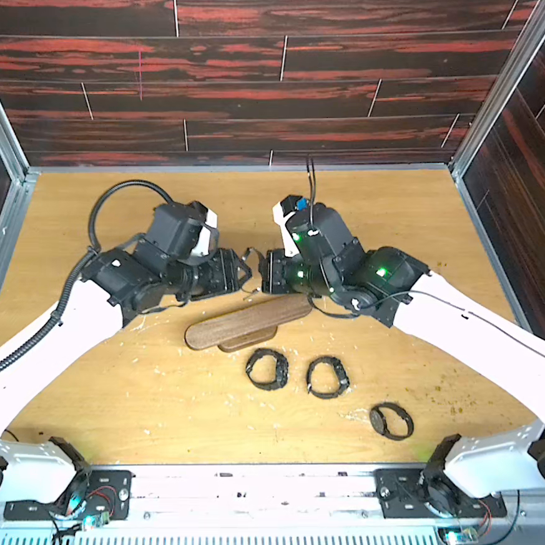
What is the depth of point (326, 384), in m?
0.871
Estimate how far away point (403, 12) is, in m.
0.911
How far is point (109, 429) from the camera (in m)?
0.828
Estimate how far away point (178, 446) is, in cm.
81.4
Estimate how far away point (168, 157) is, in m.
1.228
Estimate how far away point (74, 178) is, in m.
1.226
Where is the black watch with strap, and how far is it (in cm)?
(344, 382), 83.8 cm
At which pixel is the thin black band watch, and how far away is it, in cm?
(378, 421), 80.8 cm
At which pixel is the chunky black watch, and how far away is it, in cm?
(281, 376), 84.0 cm
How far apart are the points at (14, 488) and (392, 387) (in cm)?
65.8
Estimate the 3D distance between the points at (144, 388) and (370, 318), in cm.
51.9
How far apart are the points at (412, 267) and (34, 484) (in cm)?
53.3
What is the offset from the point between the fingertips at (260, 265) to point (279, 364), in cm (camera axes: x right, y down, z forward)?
4.2, 19.3, 8.0
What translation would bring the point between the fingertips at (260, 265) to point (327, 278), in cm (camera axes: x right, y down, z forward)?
6.3, -0.7, -20.5
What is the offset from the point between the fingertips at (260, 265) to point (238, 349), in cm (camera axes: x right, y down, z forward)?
-3.0, 18.2, 13.5
